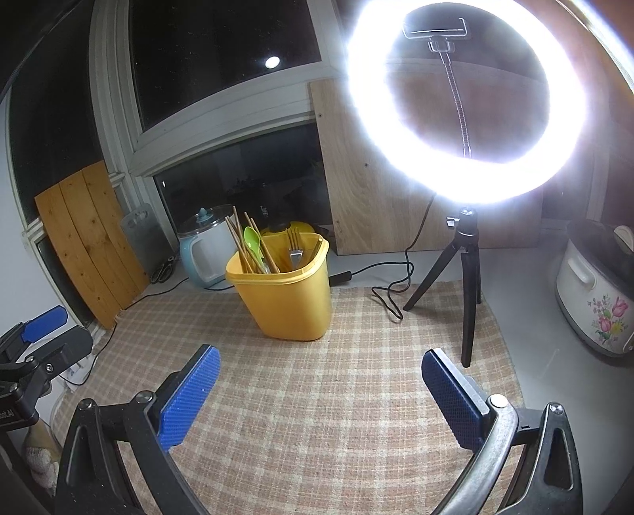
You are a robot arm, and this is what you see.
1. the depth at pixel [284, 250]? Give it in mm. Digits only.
401
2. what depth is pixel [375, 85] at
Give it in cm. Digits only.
21.4
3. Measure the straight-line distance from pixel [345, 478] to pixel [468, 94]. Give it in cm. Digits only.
68.2
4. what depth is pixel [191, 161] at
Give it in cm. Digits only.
61.0
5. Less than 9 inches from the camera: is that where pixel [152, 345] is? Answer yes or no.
No.
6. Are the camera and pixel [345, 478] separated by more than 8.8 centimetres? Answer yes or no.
Yes.
